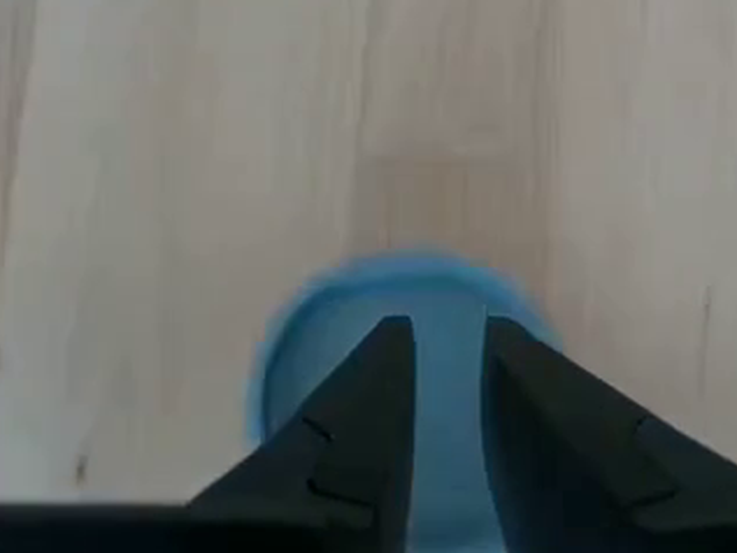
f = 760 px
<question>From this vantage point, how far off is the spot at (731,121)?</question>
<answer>around 0.174m</answer>
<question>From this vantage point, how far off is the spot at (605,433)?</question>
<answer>around 0.073m</answer>
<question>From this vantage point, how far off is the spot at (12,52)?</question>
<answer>around 0.210m</answer>
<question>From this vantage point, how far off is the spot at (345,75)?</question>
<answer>around 0.192m</answer>
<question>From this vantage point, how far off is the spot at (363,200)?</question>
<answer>around 0.188m</answer>
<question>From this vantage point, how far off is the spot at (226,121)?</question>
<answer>around 0.197m</answer>
